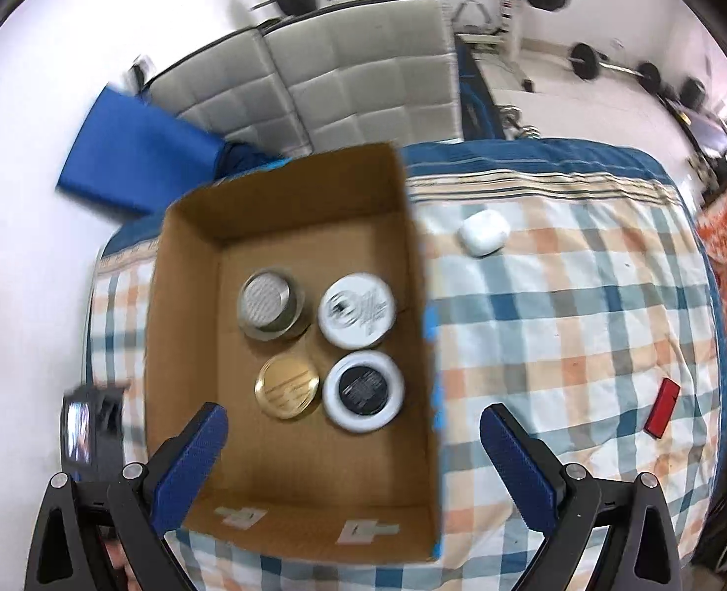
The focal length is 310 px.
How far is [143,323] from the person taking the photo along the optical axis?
38.2cm

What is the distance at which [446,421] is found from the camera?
0.276m

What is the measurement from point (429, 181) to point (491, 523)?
39.6 cm

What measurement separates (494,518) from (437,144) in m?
0.453

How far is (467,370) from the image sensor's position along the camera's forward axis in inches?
11.30

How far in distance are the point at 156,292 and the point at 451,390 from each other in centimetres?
31.5

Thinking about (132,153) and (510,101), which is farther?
(510,101)

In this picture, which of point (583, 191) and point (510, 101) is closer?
point (583, 191)

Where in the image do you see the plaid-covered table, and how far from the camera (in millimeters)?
(552, 329), 281 millimeters

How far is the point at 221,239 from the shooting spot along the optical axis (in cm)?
37.5

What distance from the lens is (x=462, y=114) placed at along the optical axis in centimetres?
112.2

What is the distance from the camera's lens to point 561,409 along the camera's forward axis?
0.833 ft

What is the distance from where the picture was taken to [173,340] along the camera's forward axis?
0.274m

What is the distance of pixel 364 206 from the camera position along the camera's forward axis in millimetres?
345

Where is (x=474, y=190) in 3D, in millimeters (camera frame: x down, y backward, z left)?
(-129, -337, -133)

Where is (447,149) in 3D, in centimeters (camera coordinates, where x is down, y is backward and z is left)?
(-19.3, -35.7, -11.1)

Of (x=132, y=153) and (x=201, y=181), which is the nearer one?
(x=132, y=153)

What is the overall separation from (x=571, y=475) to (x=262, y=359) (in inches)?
12.82
